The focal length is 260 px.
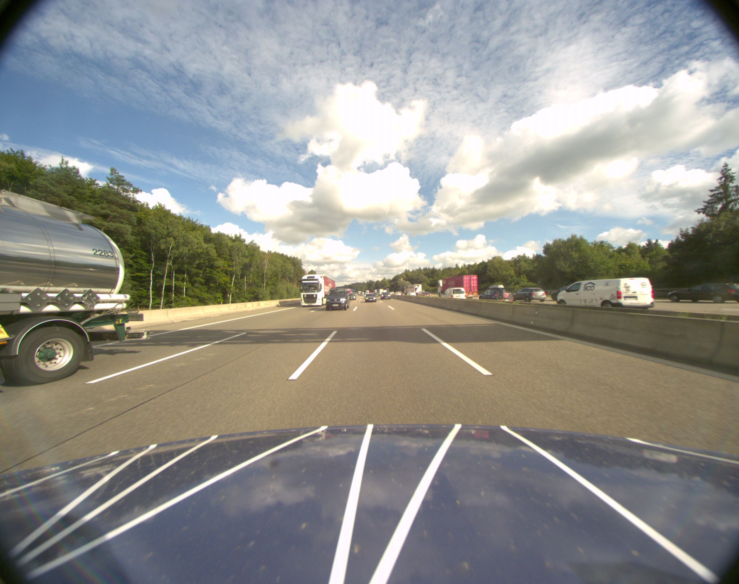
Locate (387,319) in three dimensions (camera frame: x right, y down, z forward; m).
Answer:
(1.01, 1.47, 15.67)

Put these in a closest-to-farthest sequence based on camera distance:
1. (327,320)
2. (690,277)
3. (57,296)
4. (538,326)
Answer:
(57,296) → (538,326) → (327,320) → (690,277)

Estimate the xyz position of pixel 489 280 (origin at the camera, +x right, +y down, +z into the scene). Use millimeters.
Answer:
(35232, -4176, 77336)

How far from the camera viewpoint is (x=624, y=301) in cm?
1301

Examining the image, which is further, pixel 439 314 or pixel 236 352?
pixel 439 314

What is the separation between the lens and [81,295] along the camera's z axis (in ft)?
18.4

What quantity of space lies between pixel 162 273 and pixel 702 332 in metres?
62.1

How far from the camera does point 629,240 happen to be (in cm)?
6856

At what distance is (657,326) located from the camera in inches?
232

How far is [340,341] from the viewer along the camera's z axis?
900 centimetres

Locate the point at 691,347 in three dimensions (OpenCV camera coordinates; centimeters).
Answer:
(646, 105, 522)

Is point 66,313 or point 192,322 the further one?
point 192,322

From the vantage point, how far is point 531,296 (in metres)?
27.1

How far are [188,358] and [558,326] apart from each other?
38.1 ft

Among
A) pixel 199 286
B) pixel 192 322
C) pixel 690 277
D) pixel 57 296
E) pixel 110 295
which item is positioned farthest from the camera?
pixel 199 286

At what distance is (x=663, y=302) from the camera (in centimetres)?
1255

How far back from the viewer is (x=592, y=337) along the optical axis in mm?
7453

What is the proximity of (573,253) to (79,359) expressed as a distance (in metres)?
58.9

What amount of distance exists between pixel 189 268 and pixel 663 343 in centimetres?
5733

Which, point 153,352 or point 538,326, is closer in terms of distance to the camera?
point 153,352

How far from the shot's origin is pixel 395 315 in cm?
1766

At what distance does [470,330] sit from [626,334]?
182 inches

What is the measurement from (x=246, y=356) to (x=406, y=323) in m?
7.91
